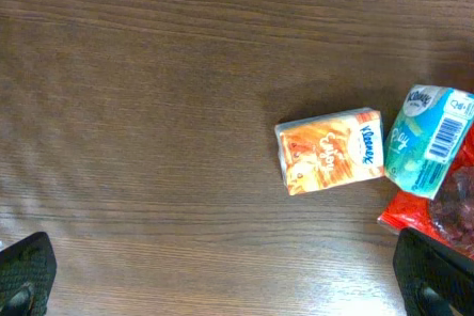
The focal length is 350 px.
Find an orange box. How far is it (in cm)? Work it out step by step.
Pixel: (329, 143)
Endpoints: (280, 160), (381, 141)
Apparent size = √((381 − 280)² + (160 − 141)²) = 103 px
Real size ≈ 7.7 cm
Distance from the camera = focal length × real size ÷ apparent size = 350 × 7.7 ÷ 103 = 26.2 cm
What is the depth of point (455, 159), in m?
0.268
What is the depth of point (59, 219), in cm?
29.4
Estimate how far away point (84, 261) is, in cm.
30.2
